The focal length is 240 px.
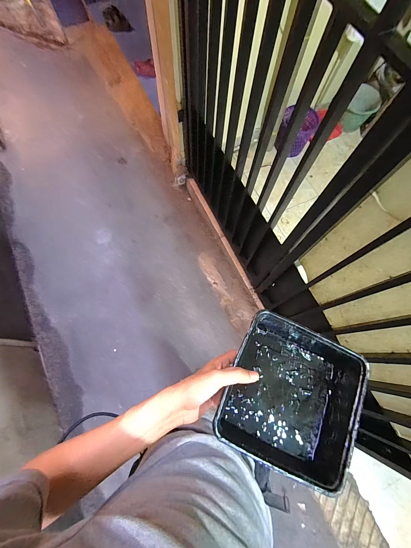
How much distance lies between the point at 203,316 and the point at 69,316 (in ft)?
2.99

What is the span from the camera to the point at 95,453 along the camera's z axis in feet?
1.08

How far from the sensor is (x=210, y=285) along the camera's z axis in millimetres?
1705

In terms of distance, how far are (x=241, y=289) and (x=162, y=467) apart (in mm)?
1388

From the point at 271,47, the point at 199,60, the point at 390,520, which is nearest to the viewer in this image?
the point at 271,47

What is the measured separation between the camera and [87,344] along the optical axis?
5.140 feet

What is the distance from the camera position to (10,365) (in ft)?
4.31

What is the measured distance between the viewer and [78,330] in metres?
1.61

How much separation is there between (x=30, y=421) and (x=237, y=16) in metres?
1.91

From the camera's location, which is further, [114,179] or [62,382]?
[114,179]

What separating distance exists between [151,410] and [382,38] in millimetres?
704

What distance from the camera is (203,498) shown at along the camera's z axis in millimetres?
304

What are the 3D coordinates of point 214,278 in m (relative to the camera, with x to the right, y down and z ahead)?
(0.067, 0.035, 1.731)

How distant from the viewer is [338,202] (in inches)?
24.77

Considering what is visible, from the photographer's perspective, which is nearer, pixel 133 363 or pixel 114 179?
pixel 133 363

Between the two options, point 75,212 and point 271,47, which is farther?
point 75,212

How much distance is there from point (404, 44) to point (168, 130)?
5.833ft

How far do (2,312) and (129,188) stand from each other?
1.26 metres

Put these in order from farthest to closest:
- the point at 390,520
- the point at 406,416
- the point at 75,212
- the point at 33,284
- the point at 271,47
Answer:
1. the point at 75,212
2. the point at 33,284
3. the point at 390,520
4. the point at 406,416
5. the point at 271,47

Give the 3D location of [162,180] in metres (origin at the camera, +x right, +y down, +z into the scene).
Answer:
(-0.357, -0.781, 2.046)

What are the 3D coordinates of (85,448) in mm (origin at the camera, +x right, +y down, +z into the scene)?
(-161, 236, 329)

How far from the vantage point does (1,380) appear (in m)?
1.17

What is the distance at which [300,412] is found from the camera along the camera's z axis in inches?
16.32
